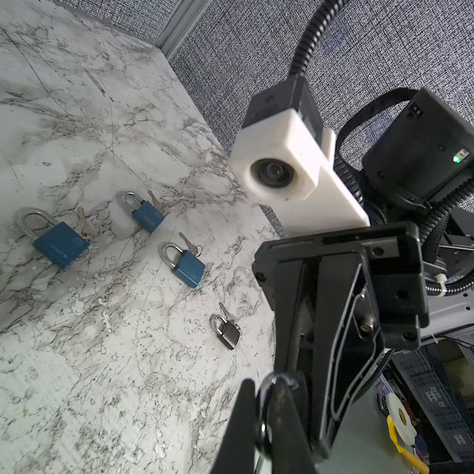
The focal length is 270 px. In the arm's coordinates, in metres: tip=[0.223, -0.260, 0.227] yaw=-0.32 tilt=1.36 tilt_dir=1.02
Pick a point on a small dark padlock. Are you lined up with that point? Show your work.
Small dark padlock: pixel (227, 330)
Going straight down, the gripper lands at: (258, 396)
Gap right in the picture ≈ 0.169 m (measured parallel to the ground, though from here the point appears left of the landing spot)
Gap up in the picture ≈ 0.171 m
Picture right, in the arm's axes = (cos(yaw), sin(yaw)) = (cos(-0.32), sin(-0.32)) = (0.949, -0.315)
Picture up, in the arm's axes = (-sin(yaw), cos(yaw)) = (0.315, 0.949)
Move = gap right * picture right + gap up * picture up = 0.169 * (0.949, -0.315) + 0.171 * (0.315, 0.949) = (0.214, 0.109) m
New position = tip + move = (0.223, -0.260) + (0.214, 0.109) = (0.437, -0.151) m
Length of the move = sqrt(0.214^2 + 0.109^2) = 0.240 m
Lined up (within 0.02 m)? 0.240 >= 0.02, so no
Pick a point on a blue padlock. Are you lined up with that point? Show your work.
Blue padlock: pixel (145, 214)
Going straight down, the gripper lands at: (258, 396)
Gap right in the picture ≈ -0.007 m
Gap up in the picture ≈ 0.263 m
Picture right, in the arm's axes = (cos(yaw), sin(yaw)) = (cos(-0.32), sin(-0.32)) = (0.949, -0.315)
Picture up, in the arm's axes = (-sin(yaw), cos(yaw)) = (0.315, 0.949)
Move = gap right * picture right + gap up * picture up = -0.007 * (0.949, -0.315) + 0.263 * (0.315, 0.949) = (0.076, 0.252) m
New position = tip + move = (0.223, -0.260) + (0.076, 0.252) = (0.299, -0.008) m
Length of the move = sqrt(0.076^2 + 0.252^2) = 0.263 m
Lined up (within 0.02 m)? 0.263 >= 0.02, so no
